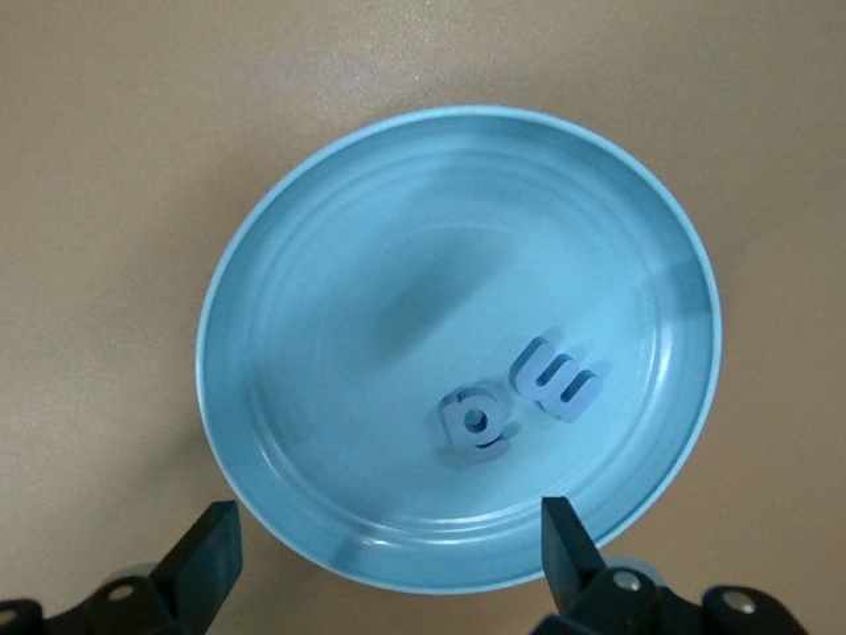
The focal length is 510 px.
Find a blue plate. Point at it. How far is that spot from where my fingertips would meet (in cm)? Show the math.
Where the fingertips would meet: pixel (392, 506), depth ≈ 16.4 cm
Blue plate: pixel (451, 241), depth ≈ 19.7 cm
Forward = object depth − fingertip depth = 19.7 − 16.4 = 3.3 cm
Right of the fingertips ≈ 2.1 cm
Down from the fingertips ≈ -9.0 cm
Total distance = √(forward² + right² + down²) = √(3.3² + 2.1² + (-9.0)²) = 9.8 cm
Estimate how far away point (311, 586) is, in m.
0.245
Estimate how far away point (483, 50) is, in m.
0.181
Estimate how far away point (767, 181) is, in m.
0.204
